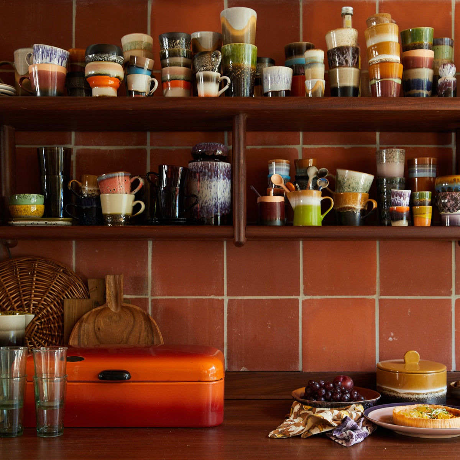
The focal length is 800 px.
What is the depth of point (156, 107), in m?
1.756
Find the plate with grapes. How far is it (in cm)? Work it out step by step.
Position in the image: (333, 404)
Endpoints: (294, 398), (379, 398)
Apparent size = 379 - 294 = 85 px
Real size: about 18.7 cm
Depth = focal length * real size / apparent size = 800 * 18.7 / 85 = 176.0 cm
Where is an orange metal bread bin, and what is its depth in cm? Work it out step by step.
Position in the image: (145, 389)
Endpoints: (27, 391), (222, 383)
Apparent size = sqrt((222 - 27)^2 + (391 - 383)^2) = 195 px
Real size: about 41.6 cm
Depth = focal length * real size / apparent size = 800 * 41.6 / 195 = 170.7 cm
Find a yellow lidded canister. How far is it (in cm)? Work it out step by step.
Position in the image: (412, 380)
Endpoints: (376, 377), (446, 384)
Apparent size = sqrt((446 - 376)^2 + (384 - 377)^2) = 70 px
Real size: about 15.7 cm
Depth = focal length * real size / apparent size = 800 * 15.7 / 70 = 179.4 cm
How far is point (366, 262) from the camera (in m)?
1.989
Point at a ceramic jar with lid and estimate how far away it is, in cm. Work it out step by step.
Position in the image: (210, 183)
Endpoints: (207, 142), (214, 224)
Apparent size = sqrt((214 - 207)^2 + (224 - 142)^2) = 82 px
Real size: about 18.7 cm
Depth = focal length * real size / apparent size = 800 * 18.7 / 82 = 182.4 cm
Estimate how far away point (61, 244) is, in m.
1.986
